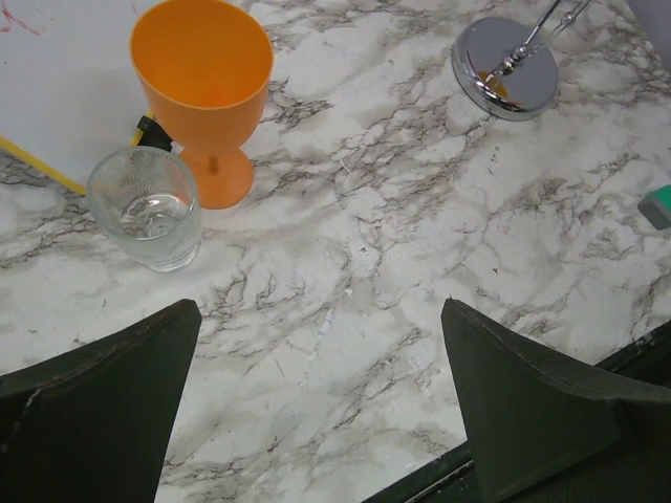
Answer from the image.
Query: If the photo is cropped starting at the lower edge, would the marble be removed before the orange goblet?
Result: Yes
Query: Does the marble sit sideways between the orange goblet and the image's right edge?
Result: Yes
Query: Between the marble and the orange goblet, which has the smaller pixel column number, counting from the image's left edge: the orange goblet or the marble?
Result: The orange goblet
Query: If the camera may only move in a straight line, which of the marble or the orange goblet is the longer trip to bump?
Result: The marble
